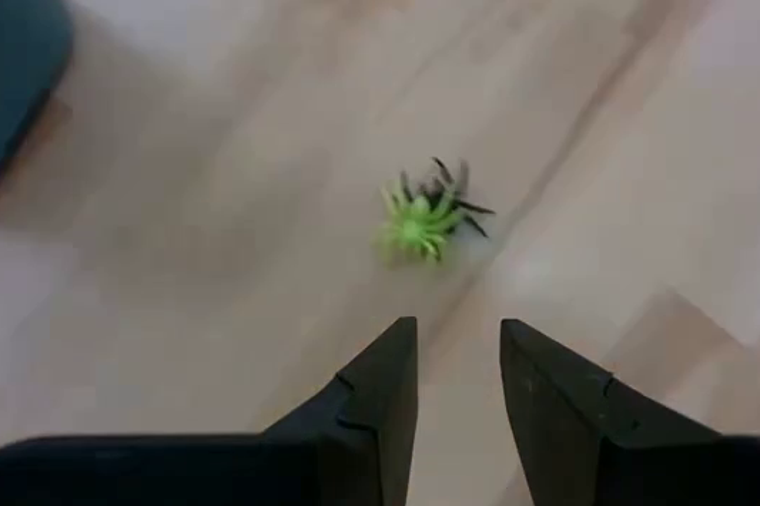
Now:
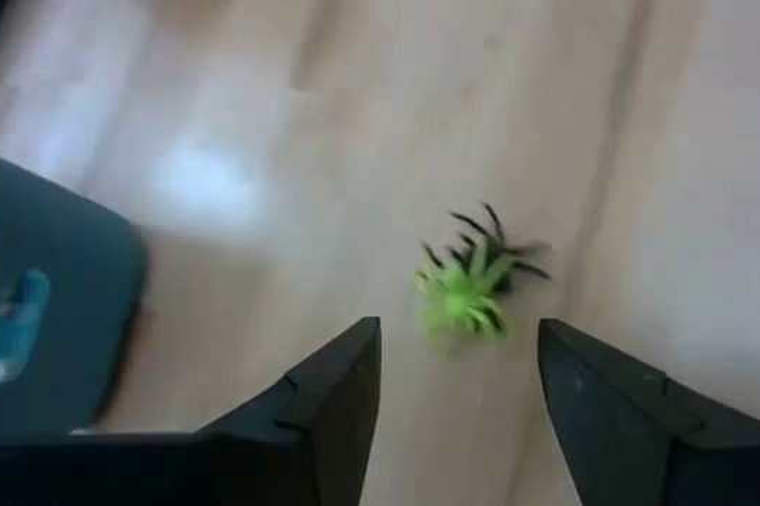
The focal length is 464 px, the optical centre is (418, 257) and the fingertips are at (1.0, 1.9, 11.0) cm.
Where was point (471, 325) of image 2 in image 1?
[419, 250]
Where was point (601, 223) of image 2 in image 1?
[540, 199]
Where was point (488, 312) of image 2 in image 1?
[435, 245]
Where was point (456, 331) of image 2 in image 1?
[405, 250]
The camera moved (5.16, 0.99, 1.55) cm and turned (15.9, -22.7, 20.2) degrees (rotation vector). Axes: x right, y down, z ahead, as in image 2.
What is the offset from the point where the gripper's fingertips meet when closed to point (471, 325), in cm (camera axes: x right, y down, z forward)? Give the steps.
In image 1: (419, 250)
Lens distortion: small
Corrected for the turn = (419, 250) rotated by (-15.9, 22.7, -20.2) degrees = (636, 350)
Disparity in x = 636 - 471 = 165 px
Pixels from centre = 636 - 418 = 218 px
Depth = (focal length * move right - pixels from centre * move ahead) / disparity = (464 * 5.16 - 218 * 1.55) / 165 = (2394.24 - 337.9) / 165 = 2056.34 / 165 = 12.5 cm
Right of the camera = (x - centre x) * depth / focal length = (471 - 418) * 12.5 / 464 = 1.4 cm
Down from the camera = (y - centre y) * depth / focal length = (325 - 257) * 12.5 / 464 = 1.8 cm
Offset = (right, down, depth) - fingertips = (1.4, 1.8, 12.5) - (1.0, 1.9, 11.0) = (0.4, -0.1, 1.5) cm
Between the fingers? maybe
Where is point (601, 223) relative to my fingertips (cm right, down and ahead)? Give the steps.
In image 1: (540, 199)
Lens distortion: small
Corrected for the turn = (540, 199) rotated by (-15.9, 22.7, -20.2) degrees = (756, 246)
Disparity in x = 756 - 601 = 155 px
Pixels from centre = 756 - 418 = 338 px
Depth = (focal length * move right - pixels from centre * move ahead) / disparity = (464 * 5.16 - 338 * 1.55) / 155 = (2394.24 - 523.9) / 155 = 1870.34 / 155 = 12.1 cm
Right of the camera = (x - centre x) * depth / focal length = (601 - 418) * 12.1 / 464 = 4.8 cm
Down from the camera = (y - centre y) * depth / focal length = (223 - 257) * 12.1 / 464 = -0.9 cm
Offset = (right, down, depth) - fingertips = (4.8, -0.9, 12.1) - (1.0, 1.9, 11.0) = (3.8, -2.8, 1.1) cm
Between the fingers? no
